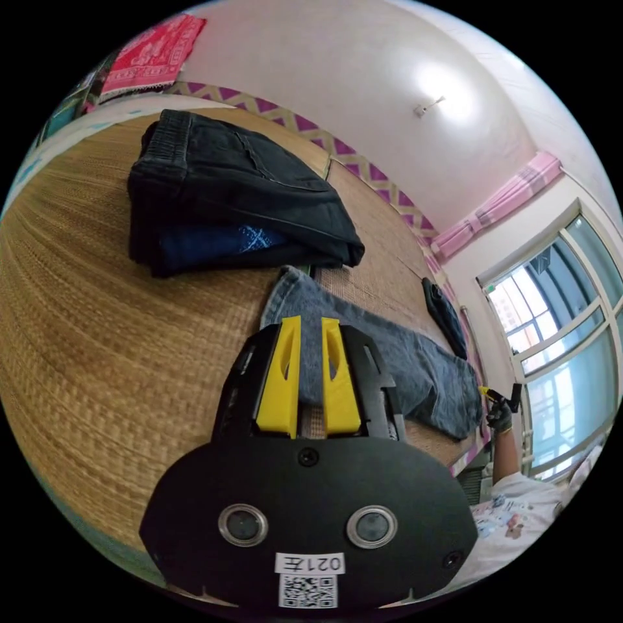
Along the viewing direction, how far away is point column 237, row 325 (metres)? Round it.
0.19 metres
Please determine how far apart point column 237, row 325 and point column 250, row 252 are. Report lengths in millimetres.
89 millimetres
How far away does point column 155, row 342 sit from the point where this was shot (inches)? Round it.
5 inches
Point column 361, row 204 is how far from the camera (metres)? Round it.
0.80 metres
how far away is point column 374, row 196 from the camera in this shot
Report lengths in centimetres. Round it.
121 centimetres
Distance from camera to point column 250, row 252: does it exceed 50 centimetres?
no
